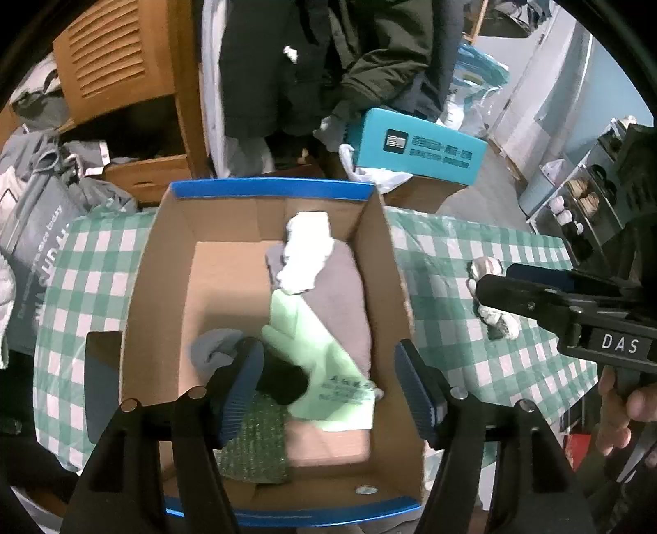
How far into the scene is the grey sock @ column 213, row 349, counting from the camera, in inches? approx. 8.6 inches
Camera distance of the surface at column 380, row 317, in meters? approx. 0.240 meters
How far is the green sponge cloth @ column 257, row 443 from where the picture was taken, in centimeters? approx. 20.4 centimeters
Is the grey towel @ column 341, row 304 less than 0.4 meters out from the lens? yes
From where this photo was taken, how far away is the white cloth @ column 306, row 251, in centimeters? approx. 25.9 centimeters
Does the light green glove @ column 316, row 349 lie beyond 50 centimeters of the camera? no
